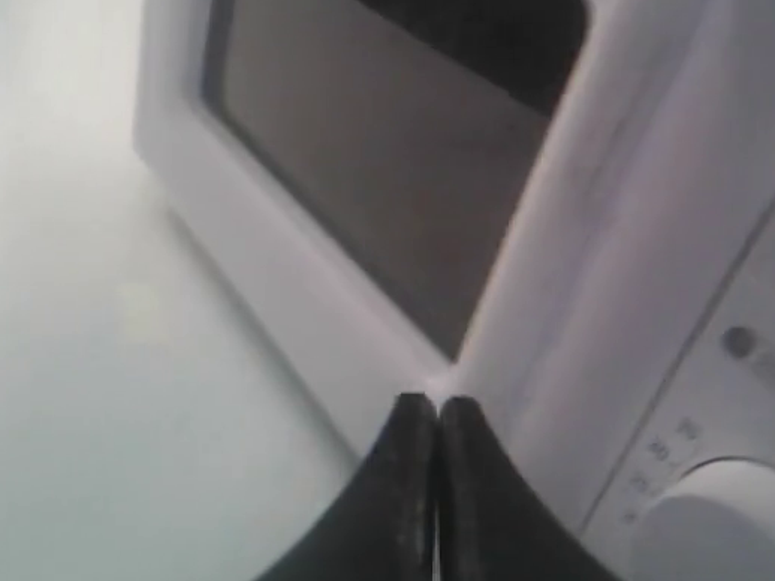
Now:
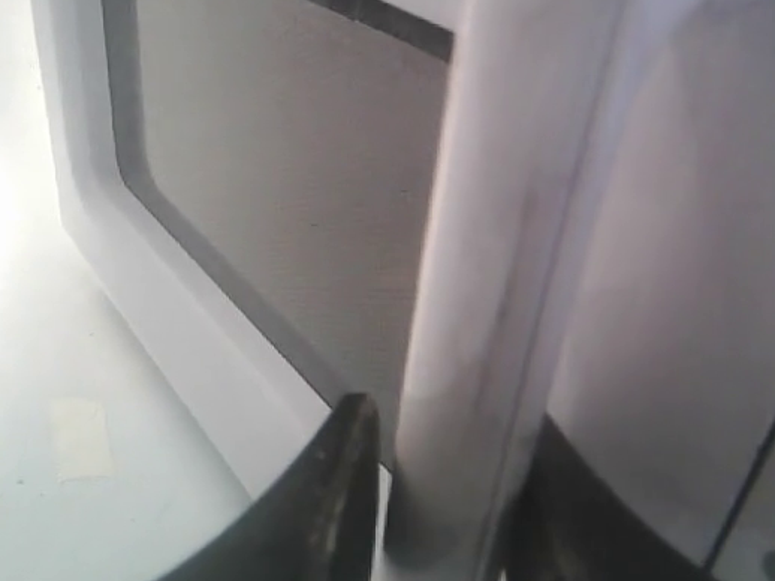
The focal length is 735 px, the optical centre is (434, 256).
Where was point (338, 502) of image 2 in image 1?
on the gripper
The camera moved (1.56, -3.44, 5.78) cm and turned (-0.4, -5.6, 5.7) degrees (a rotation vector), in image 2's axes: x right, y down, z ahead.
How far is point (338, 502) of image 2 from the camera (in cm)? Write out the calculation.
Same point in image 1: it moves with the camera, so can't triangulate
Depth by eye ≈ 8.3 cm
